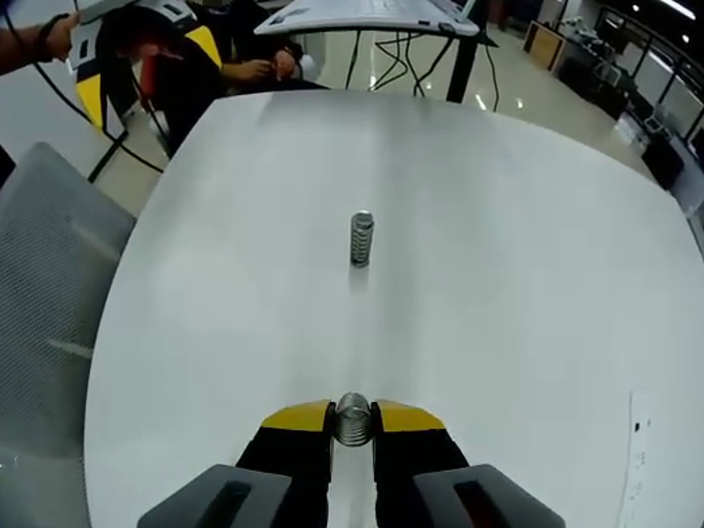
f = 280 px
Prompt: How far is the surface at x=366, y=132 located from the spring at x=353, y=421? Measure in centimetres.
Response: 32.3 cm

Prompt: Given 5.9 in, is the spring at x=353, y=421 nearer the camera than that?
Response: yes

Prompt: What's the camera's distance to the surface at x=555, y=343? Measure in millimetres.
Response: 204 mm

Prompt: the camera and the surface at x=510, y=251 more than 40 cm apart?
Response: no

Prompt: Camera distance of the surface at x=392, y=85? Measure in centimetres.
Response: 190.8 cm

